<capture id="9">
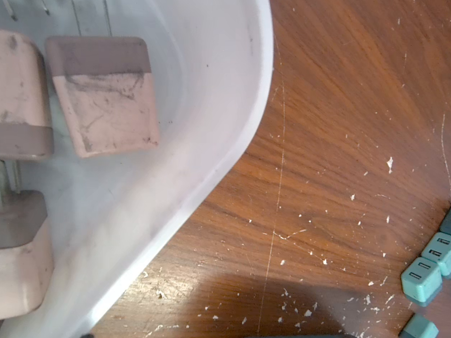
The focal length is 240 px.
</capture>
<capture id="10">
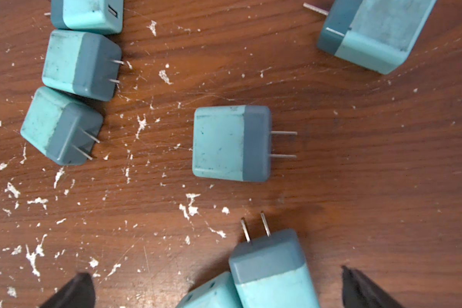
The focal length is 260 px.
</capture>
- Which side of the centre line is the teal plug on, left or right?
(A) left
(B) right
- (A) left
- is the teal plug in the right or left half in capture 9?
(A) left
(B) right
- (B) right
